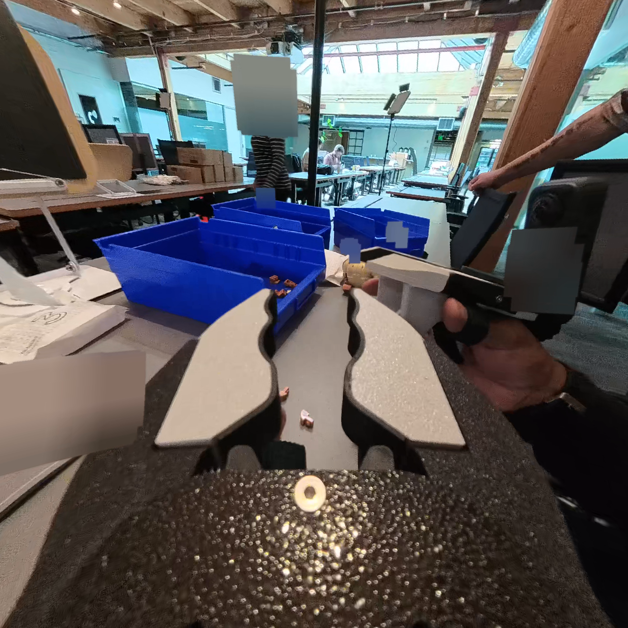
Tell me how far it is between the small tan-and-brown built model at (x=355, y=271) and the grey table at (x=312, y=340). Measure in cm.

17.4

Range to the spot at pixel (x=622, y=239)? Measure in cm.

56.8

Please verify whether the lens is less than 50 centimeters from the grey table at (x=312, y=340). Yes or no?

yes

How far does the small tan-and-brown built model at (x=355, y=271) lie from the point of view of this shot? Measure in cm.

48.5

